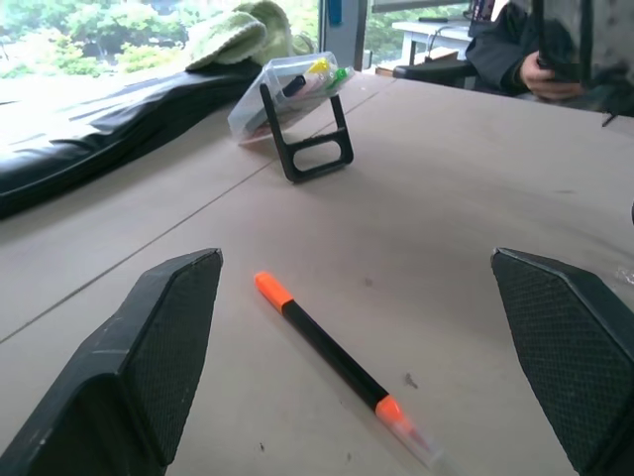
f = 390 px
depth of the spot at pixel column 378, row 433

~17.4 centimetres

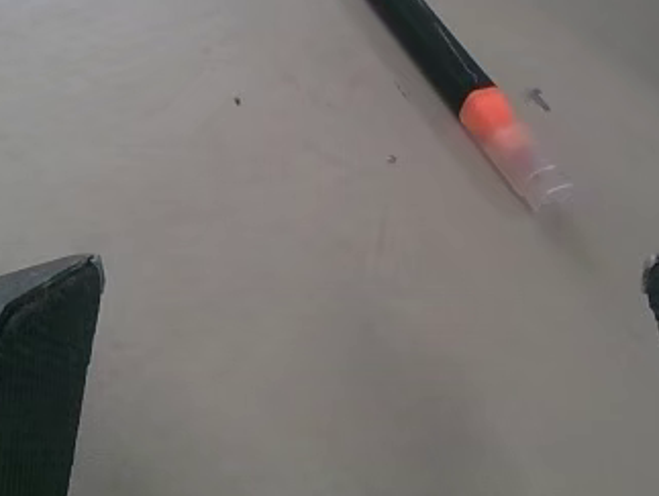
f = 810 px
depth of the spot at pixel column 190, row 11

~20.4 centimetres

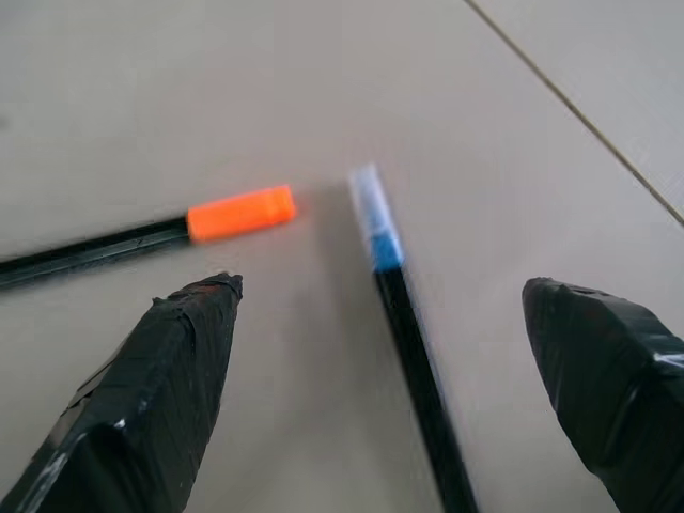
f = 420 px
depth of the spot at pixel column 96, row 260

~14.5 centimetres

